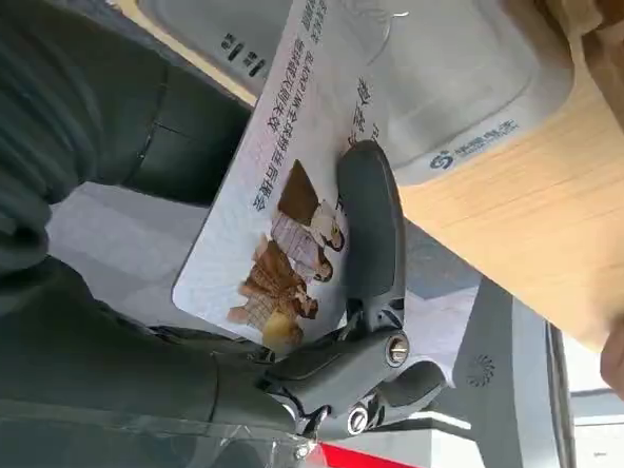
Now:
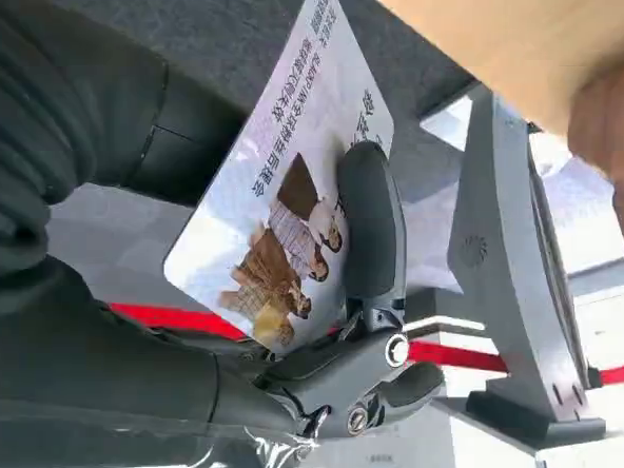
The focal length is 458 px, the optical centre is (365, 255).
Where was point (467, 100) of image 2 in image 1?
hidden
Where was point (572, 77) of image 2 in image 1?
[616, 307]
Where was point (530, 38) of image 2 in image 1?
[580, 276]
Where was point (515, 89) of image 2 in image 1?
[557, 306]
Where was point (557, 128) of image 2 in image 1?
[592, 341]
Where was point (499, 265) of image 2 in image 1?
[504, 391]
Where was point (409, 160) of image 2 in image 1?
[429, 259]
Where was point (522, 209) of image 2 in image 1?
[535, 334]
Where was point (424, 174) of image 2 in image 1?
[442, 273]
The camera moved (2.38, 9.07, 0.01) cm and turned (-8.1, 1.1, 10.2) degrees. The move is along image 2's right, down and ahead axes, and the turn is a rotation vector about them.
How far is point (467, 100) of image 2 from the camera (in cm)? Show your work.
Match in image 1: hidden, so can't triangulate
Depth ≈ 139.3 cm
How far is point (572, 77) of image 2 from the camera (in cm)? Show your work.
Match in image 1: (616, 307)
Lens distortion: small
Corrected for the turn = (616, 307) rotated by (8.1, -1.1, -10.2) degrees = (604, 198)
Shift in y = 198 − 77 = 121 px
Pixels from centre = 198 − 255 = -57 px
Depth = (focal length × move down − pixels from centre × move ahead) / shift = (458 × 9.07 − (-57) × 0.01) / 121 = (4154.06 − (-0.57)) / 121 = 4154.63 / 121 = 34.3 cm
